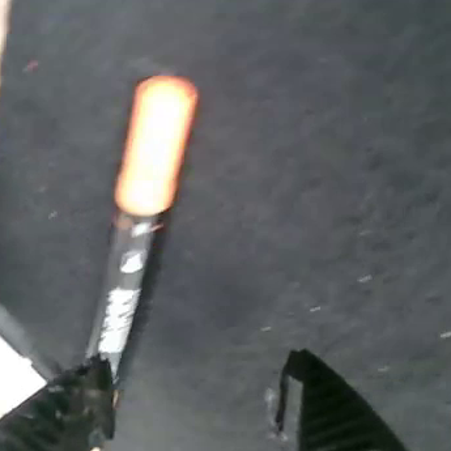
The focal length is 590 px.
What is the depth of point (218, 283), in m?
0.15
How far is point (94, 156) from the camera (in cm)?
13.5
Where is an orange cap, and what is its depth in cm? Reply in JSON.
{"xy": [166, 100], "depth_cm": 11.3}
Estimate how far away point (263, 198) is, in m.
0.13
